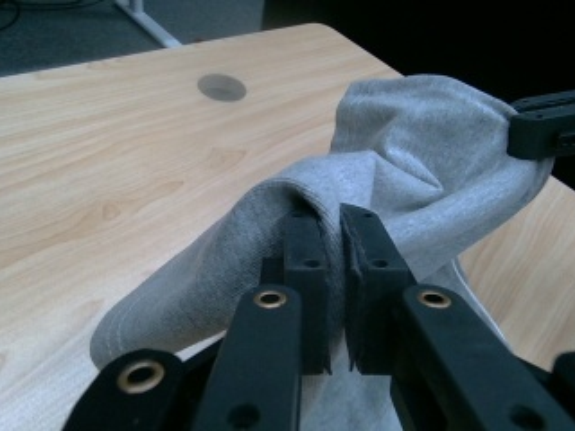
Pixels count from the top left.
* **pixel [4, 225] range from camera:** 0.245 m
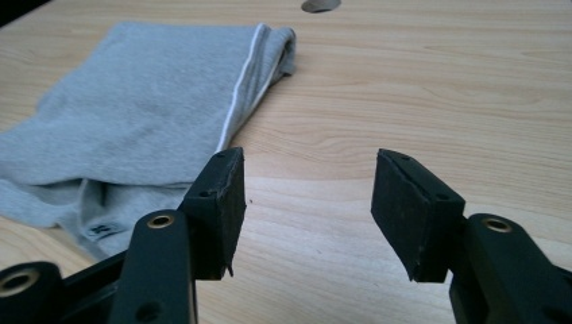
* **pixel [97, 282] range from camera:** 0.063 m
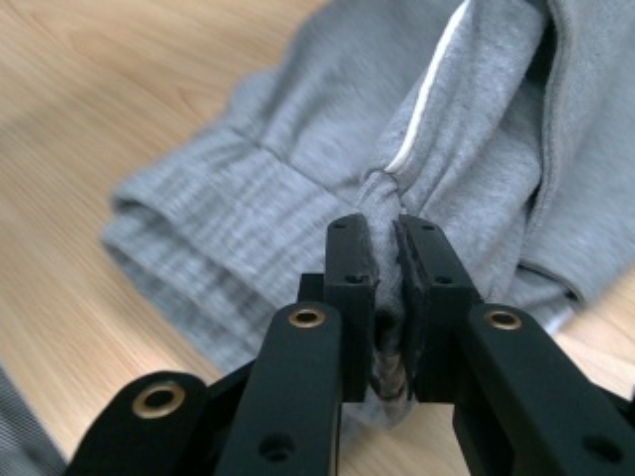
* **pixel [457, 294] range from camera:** 0.073 m
